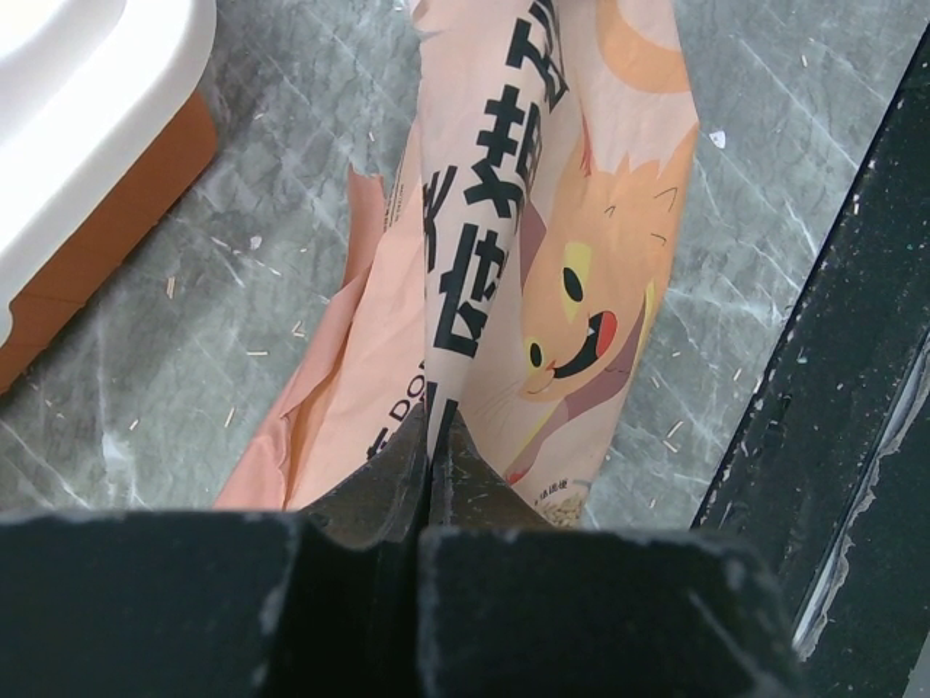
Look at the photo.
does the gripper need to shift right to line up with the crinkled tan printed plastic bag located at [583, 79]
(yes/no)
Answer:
Yes.
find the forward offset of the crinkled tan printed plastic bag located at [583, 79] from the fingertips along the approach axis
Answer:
9 centimetres.
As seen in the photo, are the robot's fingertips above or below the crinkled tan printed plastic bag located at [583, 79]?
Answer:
Below.
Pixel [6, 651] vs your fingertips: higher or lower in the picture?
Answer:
Lower.
